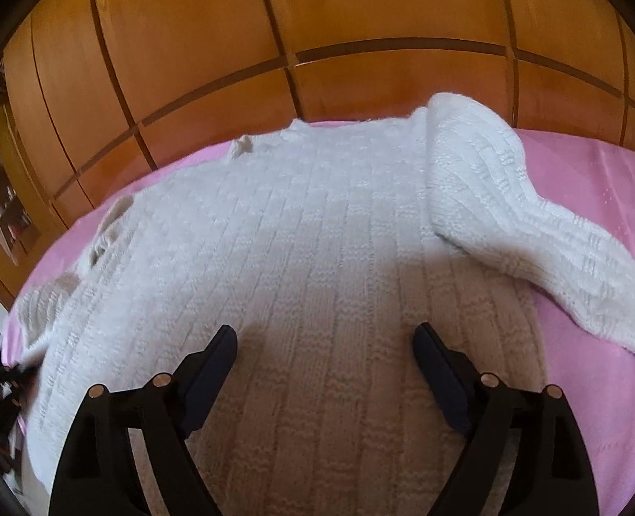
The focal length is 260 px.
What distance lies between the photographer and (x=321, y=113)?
0.403 m

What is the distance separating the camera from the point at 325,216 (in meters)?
0.185

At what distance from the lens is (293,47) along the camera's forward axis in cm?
31.9

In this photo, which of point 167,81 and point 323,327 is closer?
point 323,327

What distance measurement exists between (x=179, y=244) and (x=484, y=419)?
0.241 meters

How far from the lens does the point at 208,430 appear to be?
3.77 inches

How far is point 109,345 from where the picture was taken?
143 mm

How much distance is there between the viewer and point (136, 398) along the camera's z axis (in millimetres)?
62

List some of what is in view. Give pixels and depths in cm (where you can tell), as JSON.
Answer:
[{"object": "sleeve", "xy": [533, 228]}, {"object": "pink bed cover", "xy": [596, 182]}, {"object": "white knitted sweater", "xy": [302, 232], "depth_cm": 17.9}]

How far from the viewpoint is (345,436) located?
8.7 cm

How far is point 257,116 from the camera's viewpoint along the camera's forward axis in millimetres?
421

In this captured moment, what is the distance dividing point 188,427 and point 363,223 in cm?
15.2

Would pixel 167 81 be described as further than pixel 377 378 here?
Yes

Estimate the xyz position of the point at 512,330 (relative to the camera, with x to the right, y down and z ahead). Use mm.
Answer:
(98, 36, 99)

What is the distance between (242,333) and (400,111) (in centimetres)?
42.0

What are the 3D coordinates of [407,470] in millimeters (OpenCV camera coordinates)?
(35, 84, 71)

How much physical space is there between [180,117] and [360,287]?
524mm

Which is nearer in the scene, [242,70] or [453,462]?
[453,462]
